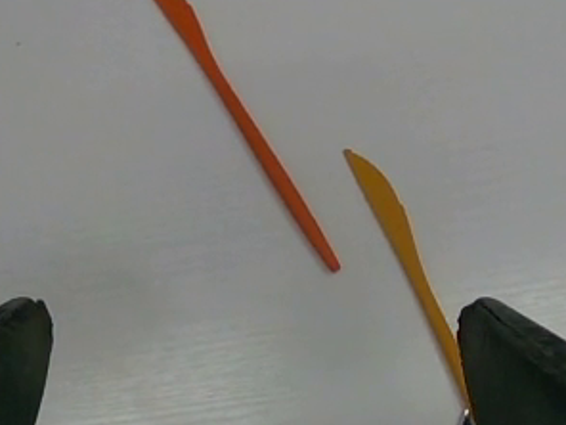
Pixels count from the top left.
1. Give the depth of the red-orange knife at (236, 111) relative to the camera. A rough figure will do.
0.36 m
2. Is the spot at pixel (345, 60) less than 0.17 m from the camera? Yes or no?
No
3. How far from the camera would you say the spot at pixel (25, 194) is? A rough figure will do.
0.35 m
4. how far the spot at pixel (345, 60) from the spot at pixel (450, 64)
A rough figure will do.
0.05 m
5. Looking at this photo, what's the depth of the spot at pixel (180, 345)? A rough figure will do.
0.33 m
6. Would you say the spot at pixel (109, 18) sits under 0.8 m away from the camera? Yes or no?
Yes
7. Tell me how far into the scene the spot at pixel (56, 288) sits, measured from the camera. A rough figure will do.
0.34 m
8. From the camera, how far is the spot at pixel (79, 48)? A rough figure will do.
0.37 m
